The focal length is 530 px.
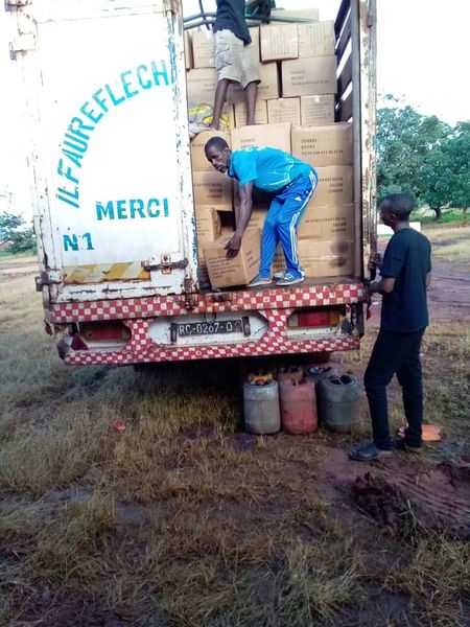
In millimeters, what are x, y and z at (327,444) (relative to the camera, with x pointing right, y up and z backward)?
(641, -909, -3656)

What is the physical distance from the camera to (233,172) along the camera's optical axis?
11.9ft

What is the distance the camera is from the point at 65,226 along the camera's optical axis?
3.45m

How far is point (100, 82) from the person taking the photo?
3297 mm

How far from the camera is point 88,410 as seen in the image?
4.48 meters

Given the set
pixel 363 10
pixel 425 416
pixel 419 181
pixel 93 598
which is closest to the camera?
pixel 93 598

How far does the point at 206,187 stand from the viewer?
3.92m

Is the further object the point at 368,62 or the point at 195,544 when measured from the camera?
the point at 368,62

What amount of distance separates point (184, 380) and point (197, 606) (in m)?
2.88

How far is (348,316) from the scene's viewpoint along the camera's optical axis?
141 inches

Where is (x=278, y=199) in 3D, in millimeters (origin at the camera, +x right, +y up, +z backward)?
(305, 804, -3705)

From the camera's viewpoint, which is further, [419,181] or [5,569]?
[419,181]

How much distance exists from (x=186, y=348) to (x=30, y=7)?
234cm

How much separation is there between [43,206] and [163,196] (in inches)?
31.2

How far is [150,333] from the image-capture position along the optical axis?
3637 mm

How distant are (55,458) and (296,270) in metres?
2.05

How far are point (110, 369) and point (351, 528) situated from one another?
12.9 feet

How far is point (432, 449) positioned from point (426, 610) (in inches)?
59.1

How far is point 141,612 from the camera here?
2148 mm

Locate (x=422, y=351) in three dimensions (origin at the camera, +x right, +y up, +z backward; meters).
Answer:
(2.03, -0.41, -5.71)

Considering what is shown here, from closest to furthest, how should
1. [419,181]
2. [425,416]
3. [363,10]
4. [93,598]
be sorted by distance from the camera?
[93,598]
[363,10]
[425,416]
[419,181]

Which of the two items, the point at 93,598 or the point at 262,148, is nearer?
the point at 93,598

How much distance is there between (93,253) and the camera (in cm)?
346
